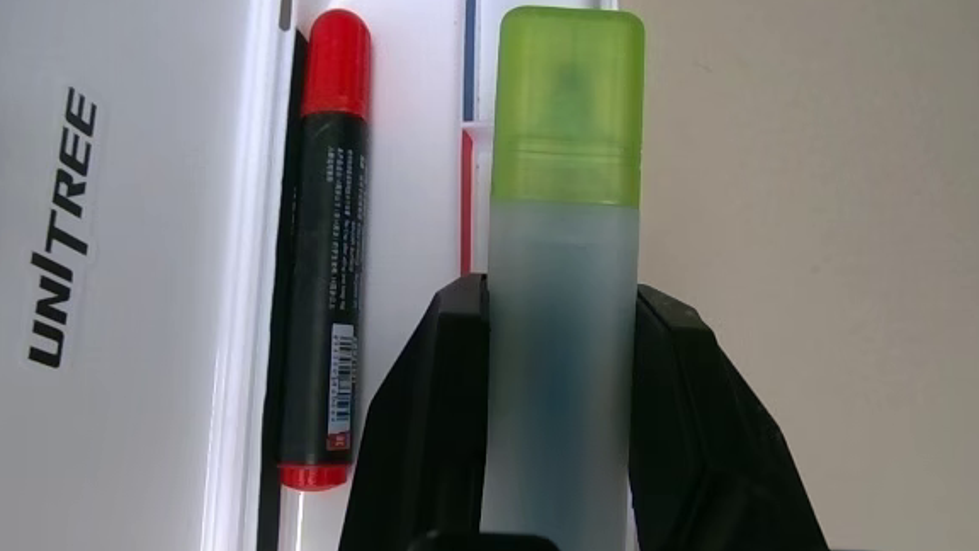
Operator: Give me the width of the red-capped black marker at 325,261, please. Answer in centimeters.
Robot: 1.6 cm.
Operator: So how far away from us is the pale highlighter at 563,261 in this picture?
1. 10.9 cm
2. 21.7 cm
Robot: 1.
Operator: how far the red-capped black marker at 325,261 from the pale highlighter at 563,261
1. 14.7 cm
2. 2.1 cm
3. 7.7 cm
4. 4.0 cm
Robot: 3.
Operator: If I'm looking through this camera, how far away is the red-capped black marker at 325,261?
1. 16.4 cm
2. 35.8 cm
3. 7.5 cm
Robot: 1.
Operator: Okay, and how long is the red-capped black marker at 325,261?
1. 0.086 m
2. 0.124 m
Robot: 2.
